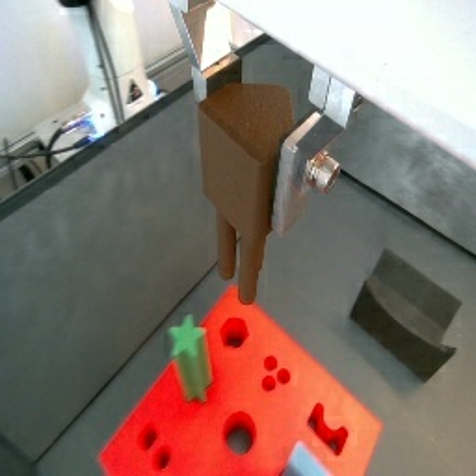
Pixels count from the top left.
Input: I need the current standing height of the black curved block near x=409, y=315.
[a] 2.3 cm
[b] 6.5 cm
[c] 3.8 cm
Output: b
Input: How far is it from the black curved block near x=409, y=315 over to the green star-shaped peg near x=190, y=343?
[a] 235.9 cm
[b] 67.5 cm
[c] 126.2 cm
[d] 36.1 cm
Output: d
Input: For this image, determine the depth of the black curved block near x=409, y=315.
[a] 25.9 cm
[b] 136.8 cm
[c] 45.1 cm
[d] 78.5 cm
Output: c
